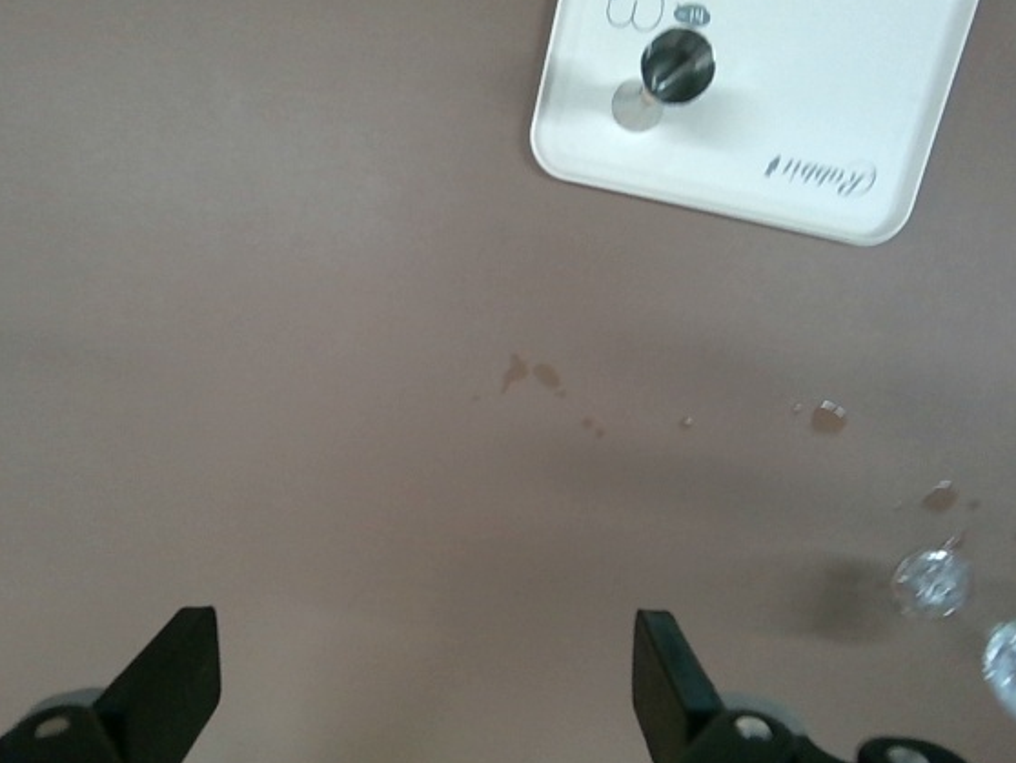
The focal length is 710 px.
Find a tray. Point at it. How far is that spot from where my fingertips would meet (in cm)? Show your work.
Where the fingertips would meet: pixel (425, 653), depth ≈ 16.4 cm
Tray: pixel (791, 106), depth ≈ 54.8 cm
Forward = object depth - fingertip depth = 54.8 - 16.4 = 38.4 cm
Right of the fingertips ≈ 26.1 cm
Down from the fingertips ≈ -28.1 cm
Distance = √(forward² + right² + down²) = √(38.4² + 26.1² + (-28.1)²) = 54.3 cm
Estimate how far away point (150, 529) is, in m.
0.629
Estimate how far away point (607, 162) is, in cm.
55.8
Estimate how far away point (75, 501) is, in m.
0.626
